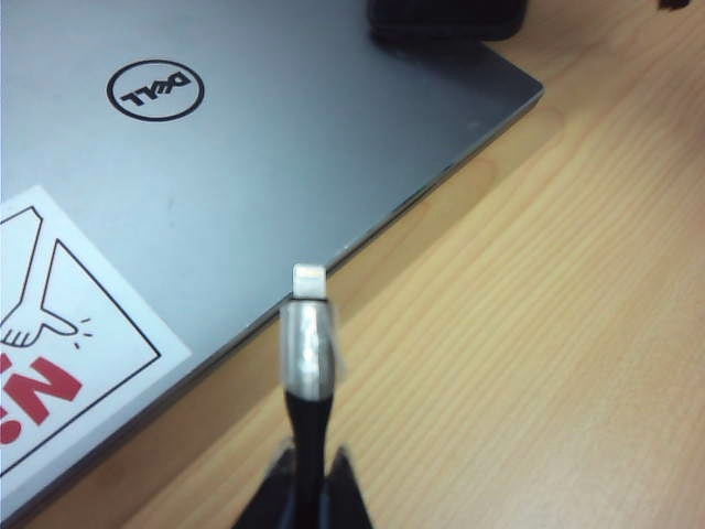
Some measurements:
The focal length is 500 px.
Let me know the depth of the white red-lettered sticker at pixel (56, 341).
About 158 mm

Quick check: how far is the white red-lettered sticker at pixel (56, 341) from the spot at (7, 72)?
About 133 mm

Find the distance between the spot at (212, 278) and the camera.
About 178 mm

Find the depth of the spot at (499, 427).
About 187 mm

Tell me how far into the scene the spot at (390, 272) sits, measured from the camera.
About 215 mm

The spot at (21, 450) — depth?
About 140 mm

